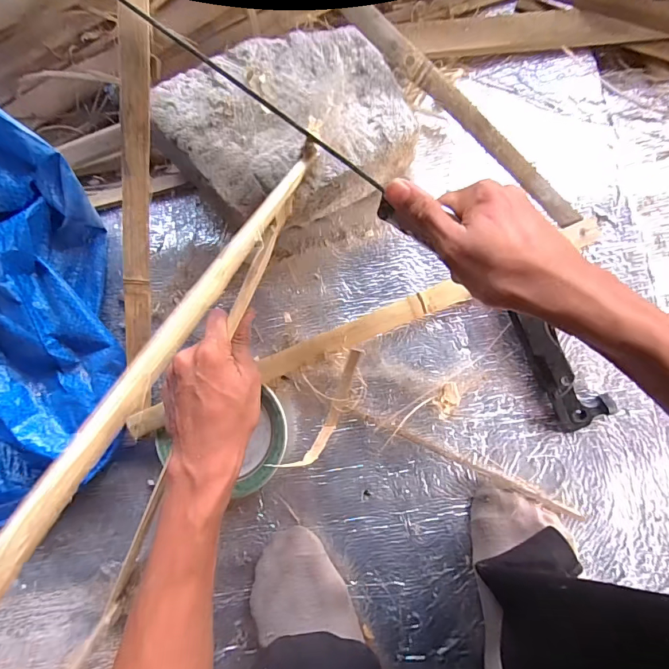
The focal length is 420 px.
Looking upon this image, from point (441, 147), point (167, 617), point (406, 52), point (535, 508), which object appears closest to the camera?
point (167, 617)

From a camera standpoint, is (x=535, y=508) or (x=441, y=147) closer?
(x=535, y=508)

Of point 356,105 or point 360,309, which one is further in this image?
point 360,309

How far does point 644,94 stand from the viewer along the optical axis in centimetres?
42.4

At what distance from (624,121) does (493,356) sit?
0.272m

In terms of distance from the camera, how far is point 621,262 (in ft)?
1.353

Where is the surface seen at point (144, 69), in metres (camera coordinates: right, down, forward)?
(-0.154, -0.215, 0.339)

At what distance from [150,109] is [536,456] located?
477mm

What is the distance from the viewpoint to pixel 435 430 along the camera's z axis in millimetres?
425

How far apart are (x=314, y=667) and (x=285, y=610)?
0.392 feet

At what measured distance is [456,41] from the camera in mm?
440

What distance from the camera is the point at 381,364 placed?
42.5 centimetres

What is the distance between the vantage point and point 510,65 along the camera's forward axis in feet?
1.448

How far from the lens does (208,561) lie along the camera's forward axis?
320 mm

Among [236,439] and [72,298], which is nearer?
[236,439]

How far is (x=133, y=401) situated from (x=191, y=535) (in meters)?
0.218

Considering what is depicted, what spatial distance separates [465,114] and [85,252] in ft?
1.306

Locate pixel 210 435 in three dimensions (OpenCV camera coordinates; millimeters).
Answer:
(-99, 80, 334)

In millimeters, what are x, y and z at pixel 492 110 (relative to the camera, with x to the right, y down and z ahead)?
(164, -233, 435)

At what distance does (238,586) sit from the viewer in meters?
0.435

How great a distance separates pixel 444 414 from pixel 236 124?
0.332 metres

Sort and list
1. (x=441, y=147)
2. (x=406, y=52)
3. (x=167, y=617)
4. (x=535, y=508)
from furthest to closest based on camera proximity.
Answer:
(x=441, y=147) > (x=535, y=508) > (x=406, y=52) > (x=167, y=617)

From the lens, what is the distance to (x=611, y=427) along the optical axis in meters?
0.410
